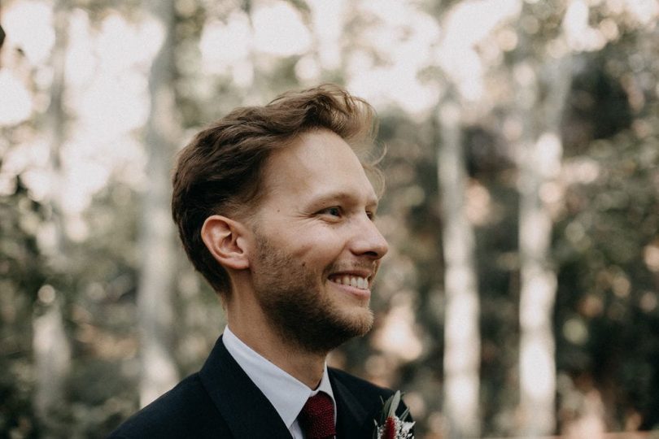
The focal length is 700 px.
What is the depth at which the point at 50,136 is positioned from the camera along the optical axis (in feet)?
54.0

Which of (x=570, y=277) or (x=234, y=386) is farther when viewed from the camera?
(x=570, y=277)

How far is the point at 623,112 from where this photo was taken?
17.7 m

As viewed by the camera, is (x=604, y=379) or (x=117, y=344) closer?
(x=604, y=379)

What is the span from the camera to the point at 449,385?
51.0 feet

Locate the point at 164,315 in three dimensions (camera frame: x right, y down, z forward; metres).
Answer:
(-1.98, 1.16, 8.38)

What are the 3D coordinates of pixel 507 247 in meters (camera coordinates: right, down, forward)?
(4.90, 0.77, 19.19)

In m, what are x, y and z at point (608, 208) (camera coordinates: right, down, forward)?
(4.96, -0.19, 12.35)

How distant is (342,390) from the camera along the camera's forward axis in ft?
7.67

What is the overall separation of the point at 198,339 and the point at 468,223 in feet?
27.6

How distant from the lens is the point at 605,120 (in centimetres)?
1827

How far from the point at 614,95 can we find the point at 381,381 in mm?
9831

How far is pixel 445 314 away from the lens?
18891 millimetres

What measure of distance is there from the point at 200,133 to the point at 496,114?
18982 mm

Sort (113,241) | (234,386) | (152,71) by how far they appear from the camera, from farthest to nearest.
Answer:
(113,241) > (152,71) > (234,386)

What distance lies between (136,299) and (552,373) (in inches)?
619

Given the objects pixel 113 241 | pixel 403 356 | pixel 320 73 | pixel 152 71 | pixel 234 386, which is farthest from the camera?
pixel 113 241

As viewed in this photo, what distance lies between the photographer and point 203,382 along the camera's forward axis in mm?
2041

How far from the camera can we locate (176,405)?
195 centimetres

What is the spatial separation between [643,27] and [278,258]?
1119 centimetres

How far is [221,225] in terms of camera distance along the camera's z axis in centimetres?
212

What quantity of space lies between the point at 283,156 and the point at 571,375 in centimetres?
1754
